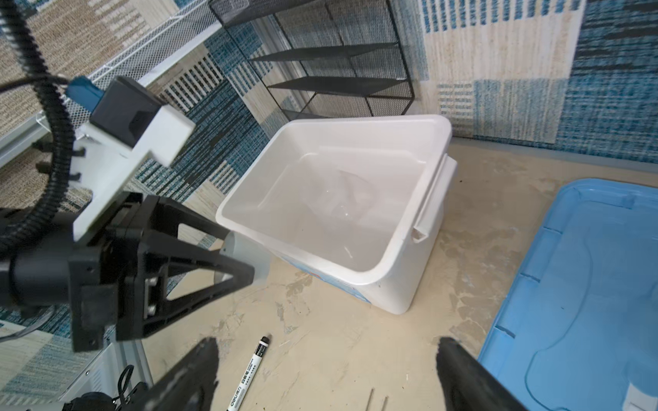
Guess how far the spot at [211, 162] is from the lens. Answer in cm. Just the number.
71.0

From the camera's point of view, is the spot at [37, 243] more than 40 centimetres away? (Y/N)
N

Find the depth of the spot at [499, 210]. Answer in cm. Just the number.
41.2

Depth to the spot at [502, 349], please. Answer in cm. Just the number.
30.8

